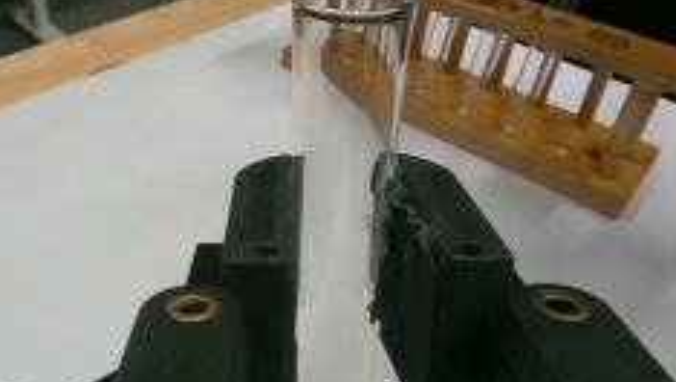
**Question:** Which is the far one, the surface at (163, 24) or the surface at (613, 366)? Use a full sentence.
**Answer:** Of the surface at (163, 24) and the surface at (613, 366), the one farther from the camera is the surface at (163, 24).

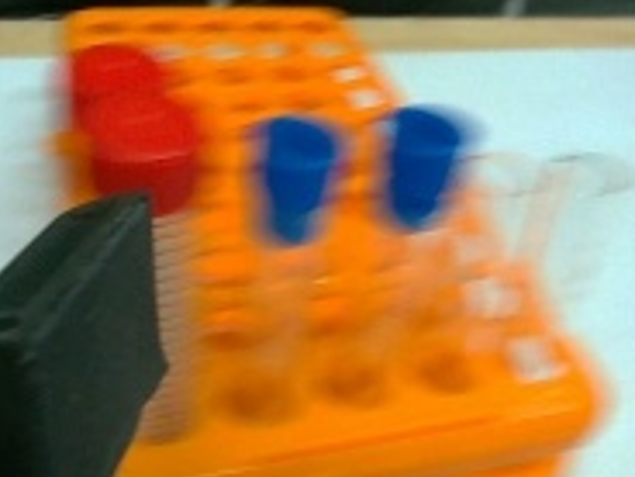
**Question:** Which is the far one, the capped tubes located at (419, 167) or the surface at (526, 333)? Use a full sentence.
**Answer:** Of the capped tubes located at (419, 167) and the surface at (526, 333), the one farther from the camera is the surface at (526, 333).

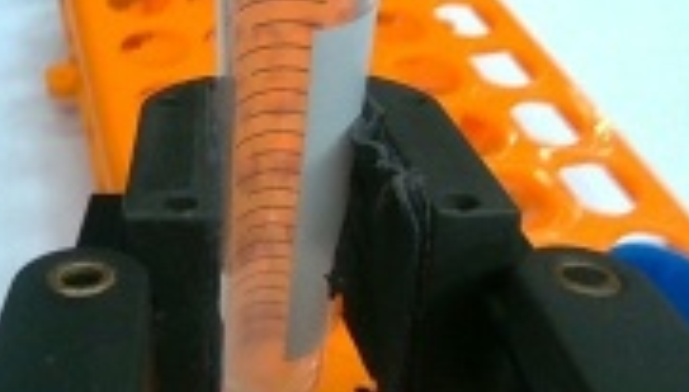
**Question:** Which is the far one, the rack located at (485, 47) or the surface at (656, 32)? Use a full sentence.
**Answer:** Of the rack located at (485, 47) and the surface at (656, 32), the one farther from the camera is the surface at (656, 32).

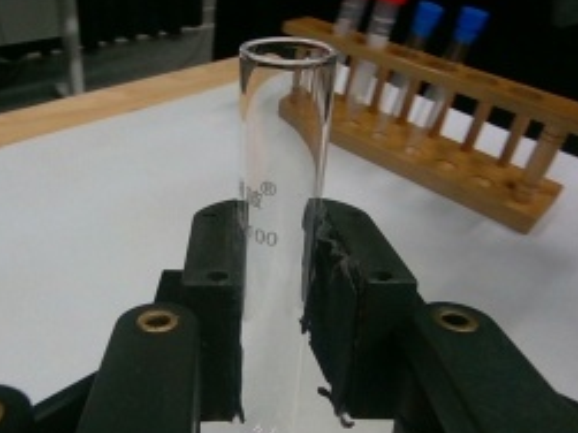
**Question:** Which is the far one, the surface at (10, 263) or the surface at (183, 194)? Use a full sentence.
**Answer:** Of the surface at (10, 263) and the surface at (183, 194), the one farther from the camera is the surface at (183, 194).

